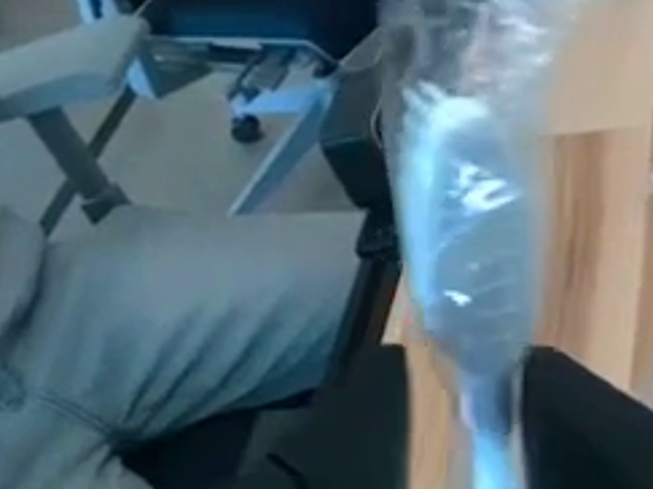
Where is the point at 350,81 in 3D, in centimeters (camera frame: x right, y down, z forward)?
(1.1, -7.1, 37.8)

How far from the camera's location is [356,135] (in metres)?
0.35

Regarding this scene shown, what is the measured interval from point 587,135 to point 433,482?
6.60 inches

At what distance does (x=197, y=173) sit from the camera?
206.2cm

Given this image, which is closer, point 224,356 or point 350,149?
point 350,149

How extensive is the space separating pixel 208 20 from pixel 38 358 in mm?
787

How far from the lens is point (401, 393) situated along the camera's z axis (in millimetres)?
92

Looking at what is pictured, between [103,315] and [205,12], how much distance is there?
75.1 centimetres

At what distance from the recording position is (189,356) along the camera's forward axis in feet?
2.49

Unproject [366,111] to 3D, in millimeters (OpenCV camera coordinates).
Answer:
(17, -55, 359)

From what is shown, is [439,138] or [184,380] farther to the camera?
[184,380]

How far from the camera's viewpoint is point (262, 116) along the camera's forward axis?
6.820 ft

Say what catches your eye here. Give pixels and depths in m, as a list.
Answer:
- wrapped brush (460,256): 0.101 m

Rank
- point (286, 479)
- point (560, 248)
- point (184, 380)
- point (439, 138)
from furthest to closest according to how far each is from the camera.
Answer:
point (184, 380) > point (560, 248) > point (439, 138) > point (286, 479)

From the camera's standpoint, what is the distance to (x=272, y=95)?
1871mm

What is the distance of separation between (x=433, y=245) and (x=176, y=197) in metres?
1.98

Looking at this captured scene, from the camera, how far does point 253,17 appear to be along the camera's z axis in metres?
1.33

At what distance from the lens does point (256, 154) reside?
200.8cm
